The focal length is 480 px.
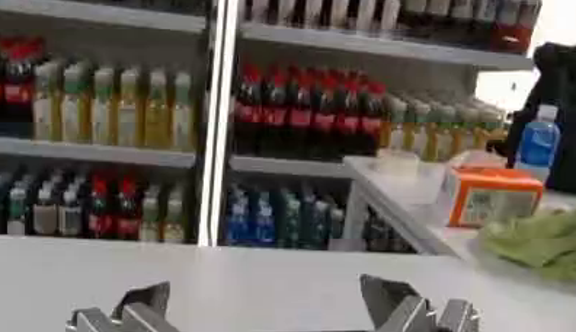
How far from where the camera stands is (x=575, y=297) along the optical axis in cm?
40.6

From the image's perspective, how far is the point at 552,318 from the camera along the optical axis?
0.376 meters

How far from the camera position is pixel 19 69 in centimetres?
81.7

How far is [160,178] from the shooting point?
973 mm

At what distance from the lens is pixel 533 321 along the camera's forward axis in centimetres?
37.1

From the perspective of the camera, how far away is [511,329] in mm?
356

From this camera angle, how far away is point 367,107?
38.15 inches
